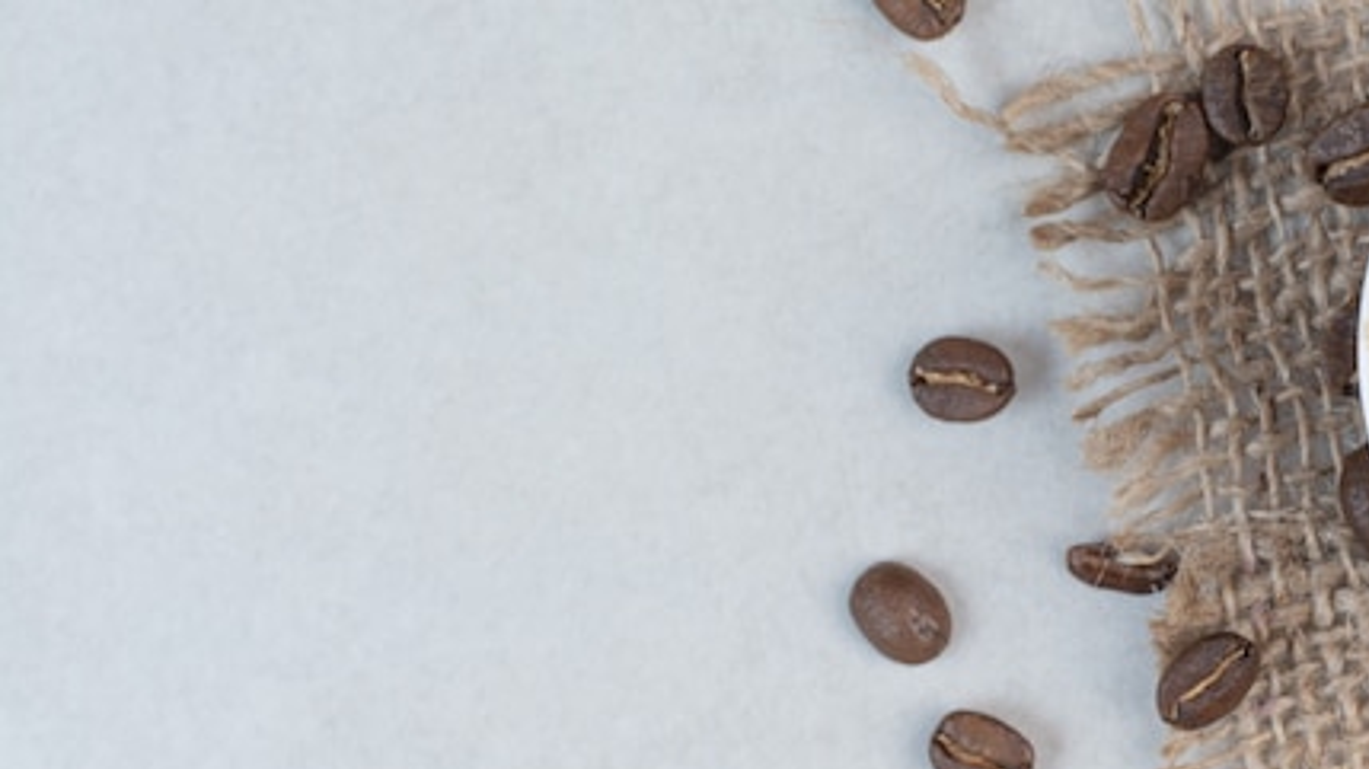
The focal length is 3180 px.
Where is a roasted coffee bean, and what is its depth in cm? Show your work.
Position in the image: (1159, 157)
Endpoints: (1134, 215), (1185, 97)
Apparent span = √((1185 - 1134)² + (215 - 97)²) = 129 px
Real span ≈ 1.2 cm
Depth = focal length · real span / apparent span = 3180 · 1.2 / 129 = 29.6 cm
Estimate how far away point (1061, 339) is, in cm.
30.6
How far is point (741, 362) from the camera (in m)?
0.310
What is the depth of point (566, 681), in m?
0.313
